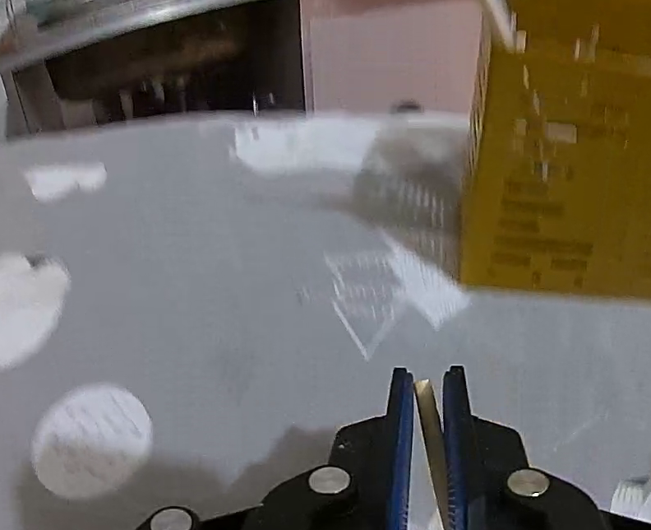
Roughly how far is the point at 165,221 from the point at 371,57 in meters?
0.92

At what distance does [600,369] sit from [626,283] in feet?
0.18

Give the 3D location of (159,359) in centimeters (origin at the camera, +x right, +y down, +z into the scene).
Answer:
(-8.1, 4.4, 23.1)

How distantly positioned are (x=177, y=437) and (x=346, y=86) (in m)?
1.02

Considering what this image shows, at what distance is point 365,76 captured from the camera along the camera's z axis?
111.7 cm

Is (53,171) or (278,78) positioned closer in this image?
(53,171)

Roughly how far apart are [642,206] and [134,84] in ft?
3.13

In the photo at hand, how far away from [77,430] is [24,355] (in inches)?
2.47

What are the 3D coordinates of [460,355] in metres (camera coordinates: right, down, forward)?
(0.060, 0.041, 0.221)

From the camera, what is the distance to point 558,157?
7.65 inches

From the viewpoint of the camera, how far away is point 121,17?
75.4 cm

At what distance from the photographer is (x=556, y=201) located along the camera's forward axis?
0.685 ft

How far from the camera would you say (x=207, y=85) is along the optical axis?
1.32 meters

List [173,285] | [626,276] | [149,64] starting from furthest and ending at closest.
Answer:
[149,64] → [173,285] → [626,276]

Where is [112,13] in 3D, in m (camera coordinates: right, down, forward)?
(-0.407, -0.441, 0.785)

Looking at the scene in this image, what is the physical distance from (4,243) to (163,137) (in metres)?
0.15

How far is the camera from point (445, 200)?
30.3 cm

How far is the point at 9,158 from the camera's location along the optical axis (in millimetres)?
385

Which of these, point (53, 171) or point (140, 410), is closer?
point (140, 410)

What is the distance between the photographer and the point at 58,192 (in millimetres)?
341

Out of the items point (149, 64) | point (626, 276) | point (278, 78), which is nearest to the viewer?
point (626, 276)

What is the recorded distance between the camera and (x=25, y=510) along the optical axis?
0.17m

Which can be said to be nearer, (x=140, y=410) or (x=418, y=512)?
(x=418, y=512)
